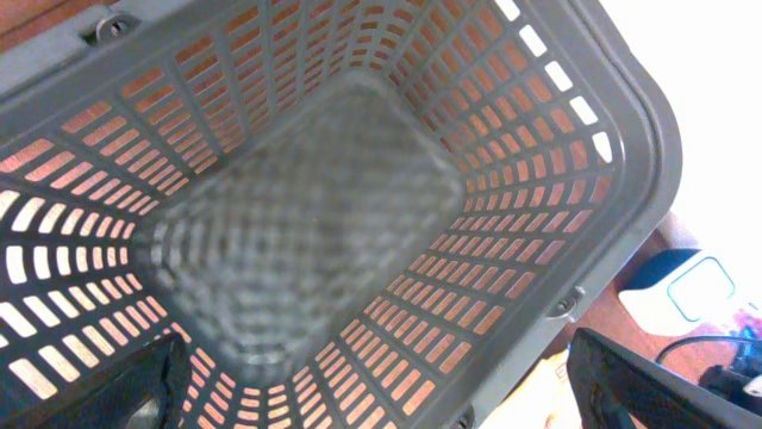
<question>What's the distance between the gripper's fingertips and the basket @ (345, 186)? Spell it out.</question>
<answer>Thirty-eight centimetres.</answer>
